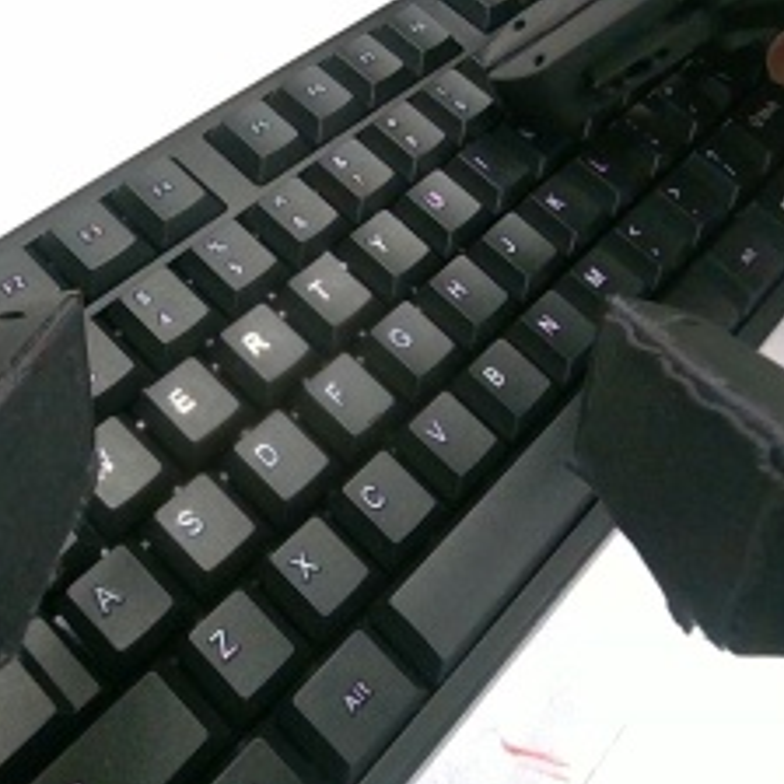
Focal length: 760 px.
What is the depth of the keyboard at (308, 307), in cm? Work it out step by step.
Real size ≈ 13.0 cm
Edges: (194, 123), (517, 643)
Apparent size = √((517 - 194)² + (643 - 123)²) = 612 px
Distance from the camera = focal length · real size / apparent size = 760 · 13.0 / 612 = 16.1 cm
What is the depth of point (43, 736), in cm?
11.7
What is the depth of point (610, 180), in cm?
18.1
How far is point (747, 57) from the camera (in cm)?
20.9
